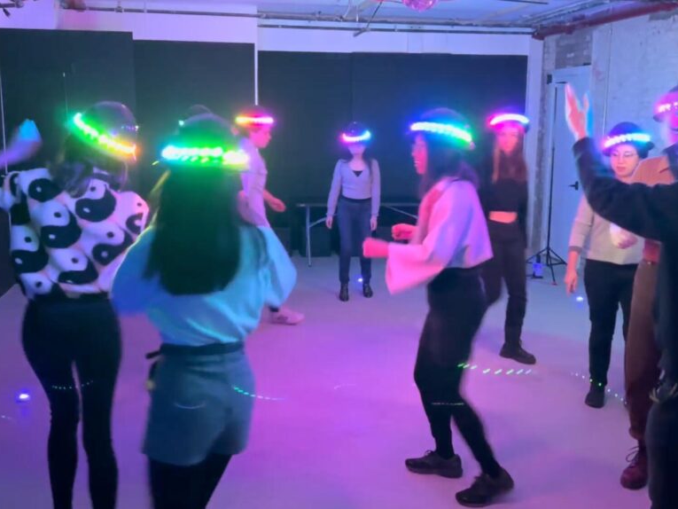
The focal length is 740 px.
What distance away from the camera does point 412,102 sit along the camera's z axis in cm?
911

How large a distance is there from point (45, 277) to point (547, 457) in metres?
2.38

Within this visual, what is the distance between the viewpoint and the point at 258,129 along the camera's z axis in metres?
5.33

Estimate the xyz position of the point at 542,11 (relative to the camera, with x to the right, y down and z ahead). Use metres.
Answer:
(2.21, -2.63, 7.99)

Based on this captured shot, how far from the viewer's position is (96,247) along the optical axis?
2.39m

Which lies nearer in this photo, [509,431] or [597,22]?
[509,431]

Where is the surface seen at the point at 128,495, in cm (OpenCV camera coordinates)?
(-87, 99, 306)

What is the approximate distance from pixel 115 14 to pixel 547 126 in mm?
5228

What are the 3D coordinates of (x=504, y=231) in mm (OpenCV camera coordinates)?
(1017, -139, 4527)

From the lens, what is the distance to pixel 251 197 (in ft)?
16.6

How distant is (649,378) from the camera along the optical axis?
3115mm

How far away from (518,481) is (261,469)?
1.14m

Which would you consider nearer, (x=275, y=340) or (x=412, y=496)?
(x=412, y=496)

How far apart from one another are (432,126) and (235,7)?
6115 millimetres

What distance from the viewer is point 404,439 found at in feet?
11.9

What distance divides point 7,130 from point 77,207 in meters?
5.46

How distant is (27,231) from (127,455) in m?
1.47

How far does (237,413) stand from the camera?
1.93 metres

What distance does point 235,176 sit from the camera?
1901mm

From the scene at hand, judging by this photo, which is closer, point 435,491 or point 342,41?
point 435,491

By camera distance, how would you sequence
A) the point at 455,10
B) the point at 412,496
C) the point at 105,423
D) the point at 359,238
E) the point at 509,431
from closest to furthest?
the point at 105,423 < the point at 412,496 < the point at 509,431 < the point at 359,238 < the point at 455,10

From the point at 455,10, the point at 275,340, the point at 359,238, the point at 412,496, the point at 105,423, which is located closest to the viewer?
the point at 105,423

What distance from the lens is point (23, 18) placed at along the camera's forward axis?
7286mm
